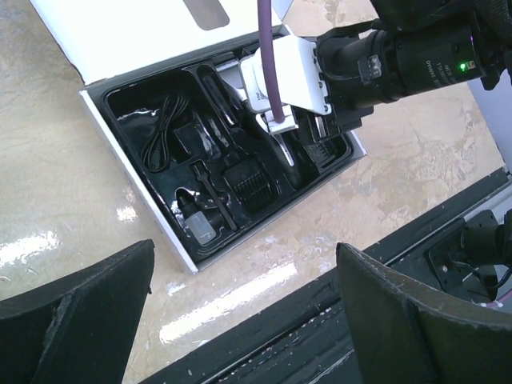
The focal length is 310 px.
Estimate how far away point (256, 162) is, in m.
0.364
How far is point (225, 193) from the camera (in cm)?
33.4
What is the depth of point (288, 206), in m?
0.353
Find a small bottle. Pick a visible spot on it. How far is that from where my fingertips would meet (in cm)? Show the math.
Where the fingertips would meet: at (243, 246), depth ≈ 14.8 cm
Small bottle: at (196, 220), depth ≈ 31.2 cm
Forward = object depth − fingertip depth = 31.2 − 14.8 = 16.4 cm
Right of the fingertips ≈ -5.7 cm
Down from the fingertips ≈ 0.1 cm
Distance = √(forward² + right² + down²) = √(16.4² + (-5.7)² + 0.1²) = 17.4 cm
